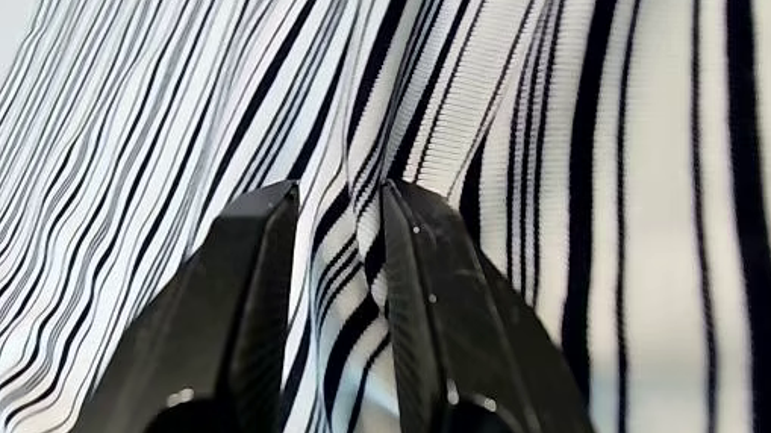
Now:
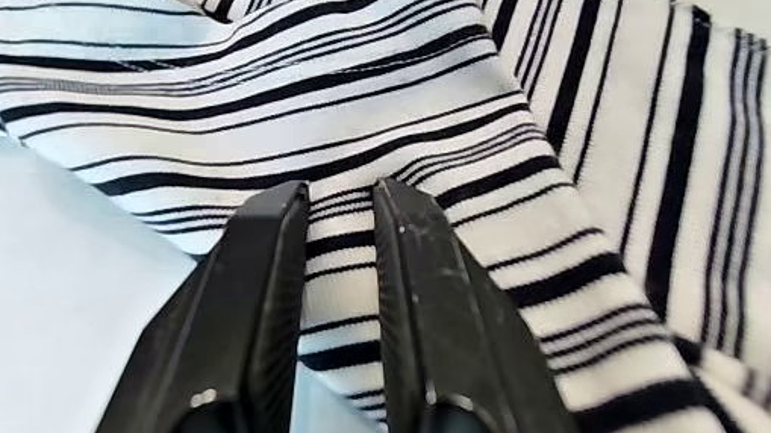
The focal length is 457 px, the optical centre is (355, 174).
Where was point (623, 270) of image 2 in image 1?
moved
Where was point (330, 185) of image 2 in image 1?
moved
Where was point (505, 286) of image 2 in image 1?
moved
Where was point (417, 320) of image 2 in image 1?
on the gripper
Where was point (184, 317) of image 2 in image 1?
on the gripper
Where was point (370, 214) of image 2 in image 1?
moved
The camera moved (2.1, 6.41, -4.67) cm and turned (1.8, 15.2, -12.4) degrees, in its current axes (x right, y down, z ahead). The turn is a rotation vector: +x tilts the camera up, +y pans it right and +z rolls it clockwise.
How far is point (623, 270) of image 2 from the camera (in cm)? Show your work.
Match in image 1: it moved, so can't triangulate
Depth ≈ 8.5 cm
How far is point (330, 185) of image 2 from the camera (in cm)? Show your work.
Match in image 1: it moved, so can't triangulate
Depth ≈ 10.6 cm
